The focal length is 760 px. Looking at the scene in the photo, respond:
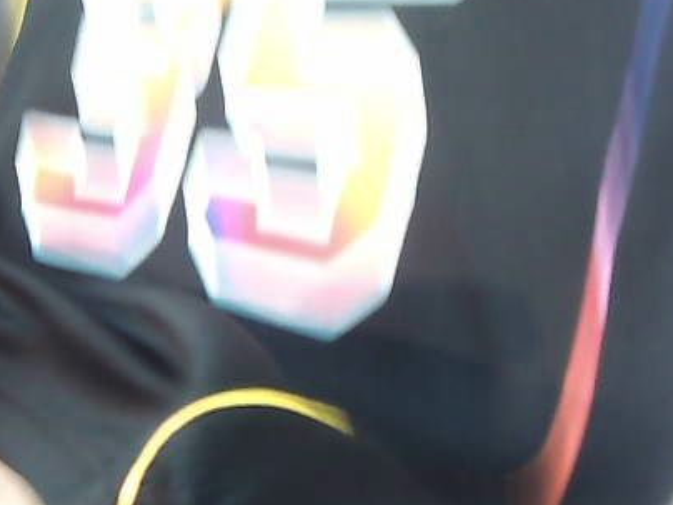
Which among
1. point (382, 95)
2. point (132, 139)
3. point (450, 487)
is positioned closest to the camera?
point (450, 487)

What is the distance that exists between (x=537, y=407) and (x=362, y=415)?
63 mm

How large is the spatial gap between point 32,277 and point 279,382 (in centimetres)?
14.2

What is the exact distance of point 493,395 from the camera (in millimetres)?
265

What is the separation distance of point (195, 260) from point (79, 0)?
180 millimetres

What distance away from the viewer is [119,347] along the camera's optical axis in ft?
1.06

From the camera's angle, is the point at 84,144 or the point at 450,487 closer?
the point at 450,487

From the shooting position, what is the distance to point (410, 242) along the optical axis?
0.961 feet

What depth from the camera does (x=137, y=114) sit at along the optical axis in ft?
1.23

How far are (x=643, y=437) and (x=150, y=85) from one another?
0.27 metres

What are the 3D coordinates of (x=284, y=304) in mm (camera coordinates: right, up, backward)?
(-22, -21, -311)

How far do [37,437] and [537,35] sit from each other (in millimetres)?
270

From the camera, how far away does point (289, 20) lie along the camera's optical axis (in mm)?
341

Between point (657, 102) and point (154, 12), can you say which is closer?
point (657, 102)

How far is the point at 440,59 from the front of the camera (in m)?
0.30

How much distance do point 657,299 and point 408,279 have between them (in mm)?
84

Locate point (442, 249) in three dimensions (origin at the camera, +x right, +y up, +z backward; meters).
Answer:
(0.039, 0.001, -0.287)

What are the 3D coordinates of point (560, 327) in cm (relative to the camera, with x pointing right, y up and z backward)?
(7.4, -2.5, -26.0)

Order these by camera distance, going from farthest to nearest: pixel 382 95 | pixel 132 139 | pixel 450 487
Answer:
1. pixel 132 139
2. pixel 382 95
3. pixel 450 487

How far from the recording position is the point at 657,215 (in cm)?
25.5

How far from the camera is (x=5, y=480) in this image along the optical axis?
354 mm

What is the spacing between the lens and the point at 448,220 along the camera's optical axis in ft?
0.94
